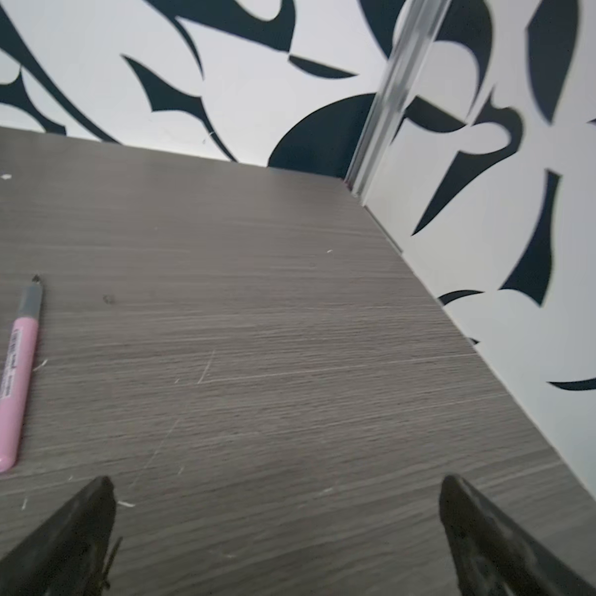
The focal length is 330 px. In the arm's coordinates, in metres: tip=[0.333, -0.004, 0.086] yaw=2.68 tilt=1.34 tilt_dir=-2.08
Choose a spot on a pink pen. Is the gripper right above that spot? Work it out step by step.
Pink pen: at (11, 402)
Spot straight below the gripper: (239, 573)
Gap right in the picture ≈ -0.116 m
Gap up in the picture ≈ 0.054 m
Picture right, in the arm's axes = (cos(yaw), sin(yaw)) = (cos(2.68), sin(2.68)) = (-0.895, 0.445)
Picture up, in the arm's axes = (-sin(yaw), cos(yaw)) = (-0.445, -0.895)
Move = gap right × picture right + gap up × picture up = -0.116 × (-0.895, 0.445) + 0.054 × (-0.445, -0.895) = (0.080, -0.100) m
Target = tip + move = (0.333, -0.004) + (0.080, -0.100) = (0.413, -0.104) m
Distance to move = √(0.080² + (-0.100)²) = 0.128 m
Lined up (within 0.02 m)? 0.128 ≥ 0.02, so no
